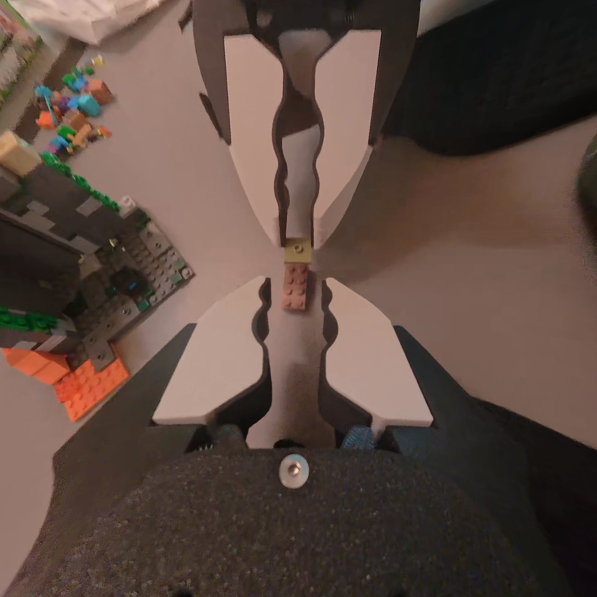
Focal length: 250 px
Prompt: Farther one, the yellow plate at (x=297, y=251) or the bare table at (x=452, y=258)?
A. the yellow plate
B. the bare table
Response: B

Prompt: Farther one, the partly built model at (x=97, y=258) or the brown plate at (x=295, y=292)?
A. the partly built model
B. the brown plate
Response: A

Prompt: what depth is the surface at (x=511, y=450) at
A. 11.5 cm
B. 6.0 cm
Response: A

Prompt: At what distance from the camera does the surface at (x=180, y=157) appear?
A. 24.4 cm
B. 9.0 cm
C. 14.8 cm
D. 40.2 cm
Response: A

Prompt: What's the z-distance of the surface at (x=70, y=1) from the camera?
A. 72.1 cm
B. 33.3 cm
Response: B

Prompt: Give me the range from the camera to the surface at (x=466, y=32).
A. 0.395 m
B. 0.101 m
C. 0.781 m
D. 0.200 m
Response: D

